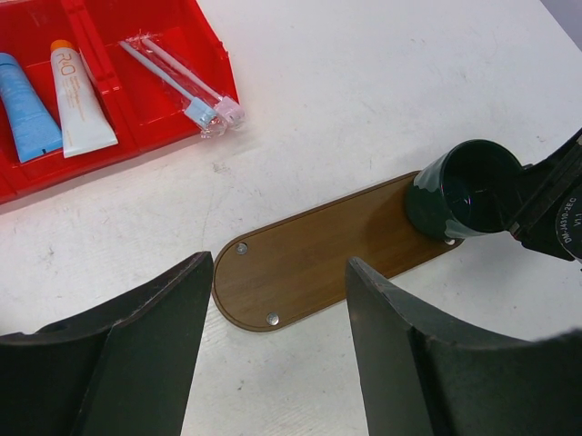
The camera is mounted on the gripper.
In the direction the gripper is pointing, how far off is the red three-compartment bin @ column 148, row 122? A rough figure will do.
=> It's 23 cm.
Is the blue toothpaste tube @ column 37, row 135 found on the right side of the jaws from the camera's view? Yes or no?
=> No.
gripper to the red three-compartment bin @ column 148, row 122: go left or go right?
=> Pretty sure it's left.
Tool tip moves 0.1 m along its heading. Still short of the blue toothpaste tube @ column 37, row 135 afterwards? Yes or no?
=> Yes.
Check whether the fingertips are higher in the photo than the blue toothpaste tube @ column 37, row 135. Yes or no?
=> No.
